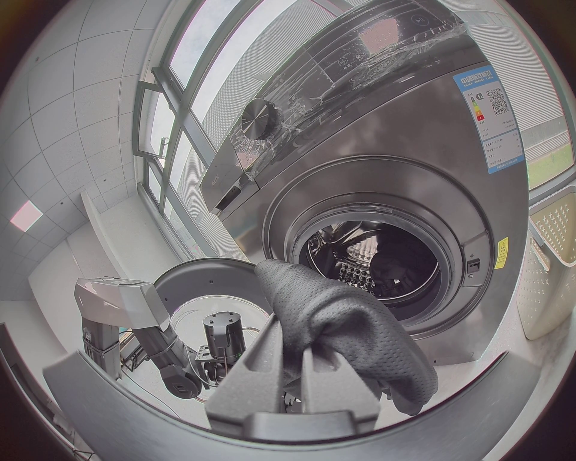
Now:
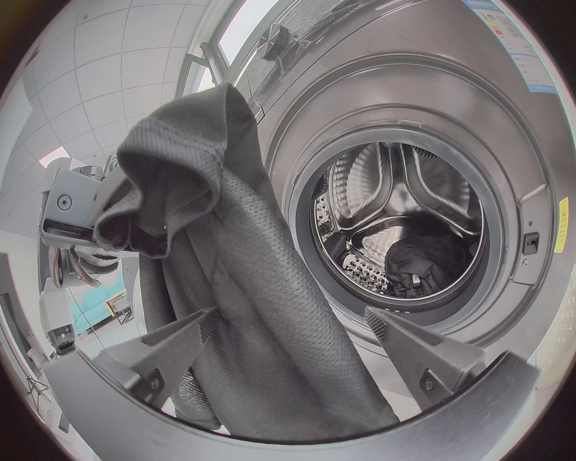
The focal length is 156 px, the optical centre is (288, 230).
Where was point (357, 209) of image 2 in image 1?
[338, 227]
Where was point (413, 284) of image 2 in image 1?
[395, 284]
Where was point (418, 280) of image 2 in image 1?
[398, 281]
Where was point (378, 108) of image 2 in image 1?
[358, 194]
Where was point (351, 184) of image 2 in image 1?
hidden
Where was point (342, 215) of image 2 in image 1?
[326, 232]
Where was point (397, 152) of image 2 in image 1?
hidden
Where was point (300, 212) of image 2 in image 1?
[300, 257]
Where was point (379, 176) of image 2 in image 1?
hidden
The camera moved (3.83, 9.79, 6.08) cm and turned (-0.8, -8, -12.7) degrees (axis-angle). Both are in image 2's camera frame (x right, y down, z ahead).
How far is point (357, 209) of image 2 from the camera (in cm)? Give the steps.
In image 1: (338, 227)
Lens distortion: small
With the camera's turn undone = (338, 227) rotated by (0.8, 8, 12.7) degrees = (363, 239)
Parallax in y = 239 − 209 = 30 px
Pixels from centre = 239 − 230 = 9 px
Depth = (focal length × move down − pixels from centre × move ahead) ÷ parallax = (156 × 9.79 − 9 × 6.08) ÷ 30 = (1527.24 − 54.72) ÷ 30 = 1472.52 ÷ 30 = 49.1 cm
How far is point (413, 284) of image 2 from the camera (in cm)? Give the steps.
In image 1: (395, 284)
Lens distortion: too large to triangulate
Depth ≈ 25.8 cm
